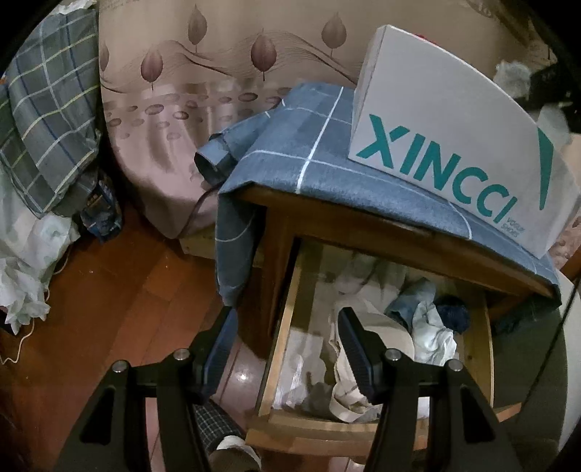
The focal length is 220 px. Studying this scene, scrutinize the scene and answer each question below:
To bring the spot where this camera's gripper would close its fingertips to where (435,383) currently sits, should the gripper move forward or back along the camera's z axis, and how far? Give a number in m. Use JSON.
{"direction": "back", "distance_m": 0.072}

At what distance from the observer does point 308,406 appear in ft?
0.727

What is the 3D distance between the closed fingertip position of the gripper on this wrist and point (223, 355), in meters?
0.052

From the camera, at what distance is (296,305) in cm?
32.5

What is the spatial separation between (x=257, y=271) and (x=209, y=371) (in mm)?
580

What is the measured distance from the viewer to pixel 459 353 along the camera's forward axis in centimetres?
29.4

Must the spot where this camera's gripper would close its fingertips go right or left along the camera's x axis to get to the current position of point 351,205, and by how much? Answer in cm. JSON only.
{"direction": "right", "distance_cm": 3.9}

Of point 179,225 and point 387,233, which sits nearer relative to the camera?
point 387,233

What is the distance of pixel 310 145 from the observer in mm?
165

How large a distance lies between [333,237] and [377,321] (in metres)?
0.130

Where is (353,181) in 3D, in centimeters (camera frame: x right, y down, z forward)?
(4.2, -4.3, 13.1)

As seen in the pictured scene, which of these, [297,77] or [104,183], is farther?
[104,183]

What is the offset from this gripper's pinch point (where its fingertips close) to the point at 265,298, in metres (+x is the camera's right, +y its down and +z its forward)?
(-0.034, 0.041, 0.218)

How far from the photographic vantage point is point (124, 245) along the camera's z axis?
2.109ft

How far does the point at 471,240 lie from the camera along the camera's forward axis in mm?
119

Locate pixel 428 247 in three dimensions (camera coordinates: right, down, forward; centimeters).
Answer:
(11.1, -0.2, 15.0)

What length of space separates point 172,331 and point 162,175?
40.3cm

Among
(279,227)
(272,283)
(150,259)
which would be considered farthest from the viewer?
(150,259)

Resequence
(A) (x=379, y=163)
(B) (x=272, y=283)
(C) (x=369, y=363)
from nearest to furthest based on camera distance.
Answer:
(C) (x=369, y=363) < (A) (x=379, y=163) < (B) (x=272, y=283)

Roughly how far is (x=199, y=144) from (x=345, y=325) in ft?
1.671

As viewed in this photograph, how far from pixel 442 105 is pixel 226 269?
272 mm

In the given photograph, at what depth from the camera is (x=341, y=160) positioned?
15.7 cm

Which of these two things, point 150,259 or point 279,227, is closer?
point 279,227

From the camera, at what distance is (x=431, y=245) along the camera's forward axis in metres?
0.147

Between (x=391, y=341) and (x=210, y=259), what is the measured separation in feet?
1.839

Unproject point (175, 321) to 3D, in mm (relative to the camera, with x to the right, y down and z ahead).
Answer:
(-300, 191, 527)

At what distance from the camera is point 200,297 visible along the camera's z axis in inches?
22.79
